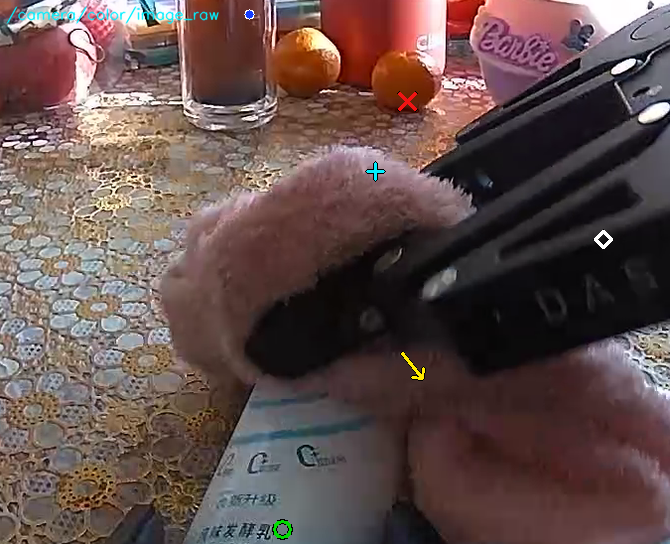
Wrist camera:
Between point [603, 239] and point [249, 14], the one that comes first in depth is point [603, 239].
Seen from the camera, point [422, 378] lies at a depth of 14.7 cm.
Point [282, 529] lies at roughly 12.9 cm from the camera.
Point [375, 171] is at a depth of 14.9 cm.
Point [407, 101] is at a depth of 52.1 cm.
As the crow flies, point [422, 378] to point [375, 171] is 4.2 cm.
